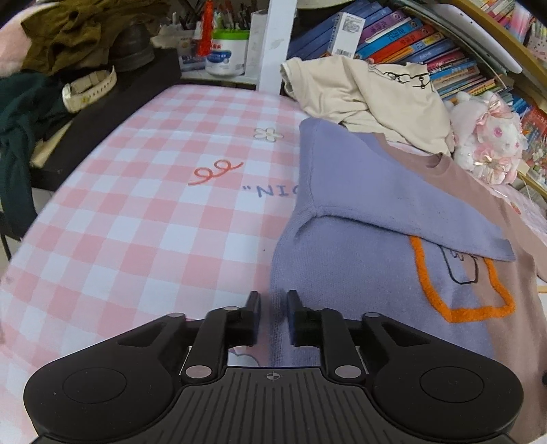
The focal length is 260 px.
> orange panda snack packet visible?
No
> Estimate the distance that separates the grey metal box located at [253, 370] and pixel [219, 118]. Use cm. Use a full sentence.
No grey metal box in view, so I can't say.
